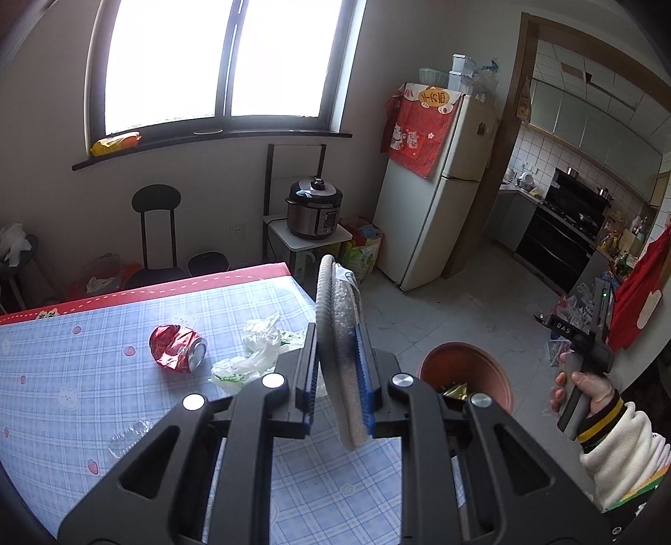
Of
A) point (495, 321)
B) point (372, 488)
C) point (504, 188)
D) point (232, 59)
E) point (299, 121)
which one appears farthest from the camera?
point (504, 188)

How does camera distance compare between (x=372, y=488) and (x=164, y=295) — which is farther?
(x=164, y=295)

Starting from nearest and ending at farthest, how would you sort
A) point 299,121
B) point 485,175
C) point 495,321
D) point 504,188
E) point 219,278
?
point 219,278, point 299,121, point 485,175, point 495,321, point 504,188

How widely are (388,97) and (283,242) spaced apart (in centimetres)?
119.1

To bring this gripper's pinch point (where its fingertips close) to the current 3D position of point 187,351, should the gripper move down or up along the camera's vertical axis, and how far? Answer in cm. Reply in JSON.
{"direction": "down", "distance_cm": 9.8}

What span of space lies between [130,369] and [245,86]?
54.52 inches

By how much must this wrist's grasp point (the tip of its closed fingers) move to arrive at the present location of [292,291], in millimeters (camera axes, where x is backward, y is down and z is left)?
(-448, 17, 98)

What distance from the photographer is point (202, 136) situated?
3.245ft

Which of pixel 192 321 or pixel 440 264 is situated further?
pixel 440 264

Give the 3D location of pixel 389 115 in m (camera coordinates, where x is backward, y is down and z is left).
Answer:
(-1.425, -0.985, -0.343)

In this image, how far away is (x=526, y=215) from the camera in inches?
95.48

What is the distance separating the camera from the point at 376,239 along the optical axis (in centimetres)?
174.0

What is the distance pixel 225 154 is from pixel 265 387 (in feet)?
4.38

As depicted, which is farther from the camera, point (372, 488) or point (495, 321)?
point (495, 321)

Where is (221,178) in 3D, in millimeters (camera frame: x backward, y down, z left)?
(-1197, -468, 597)

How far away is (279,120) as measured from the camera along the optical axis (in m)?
1.31

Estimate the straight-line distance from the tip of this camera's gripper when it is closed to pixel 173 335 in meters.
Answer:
0.40

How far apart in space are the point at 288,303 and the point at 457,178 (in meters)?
1.30

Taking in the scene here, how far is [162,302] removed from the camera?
0.48 meters

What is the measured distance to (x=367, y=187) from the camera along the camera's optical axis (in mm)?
1834

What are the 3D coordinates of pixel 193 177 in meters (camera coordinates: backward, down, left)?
(-1.089, -0.456, 0.711)

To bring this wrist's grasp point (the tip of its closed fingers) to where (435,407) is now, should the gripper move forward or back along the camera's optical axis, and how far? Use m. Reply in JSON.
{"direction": "back", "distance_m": 0.071}

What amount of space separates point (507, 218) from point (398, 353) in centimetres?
243.7

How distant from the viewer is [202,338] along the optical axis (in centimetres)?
38.9

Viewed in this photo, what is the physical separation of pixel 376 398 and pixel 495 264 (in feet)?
9.69

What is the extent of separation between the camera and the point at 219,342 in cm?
43.9

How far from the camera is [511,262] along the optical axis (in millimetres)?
2609
